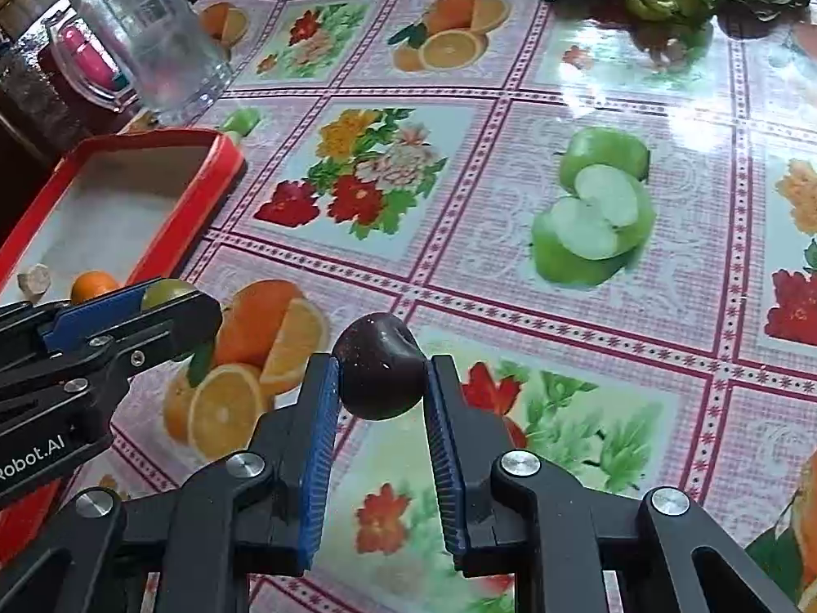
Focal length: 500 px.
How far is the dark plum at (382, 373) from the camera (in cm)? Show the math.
Physical span ≈ 2.8 cm
Edges: (372, 313), (390, 418)
Span in pixels = √((390 − 372)² + (418 − 313)²) = 107 px
Depth = focal length × physical span ÷ span in pixels = 500 × 2.8 ÷ 107 = 13.1 cm
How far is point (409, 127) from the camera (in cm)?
26.6
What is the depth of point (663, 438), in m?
0.131
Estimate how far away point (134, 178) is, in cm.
34.5
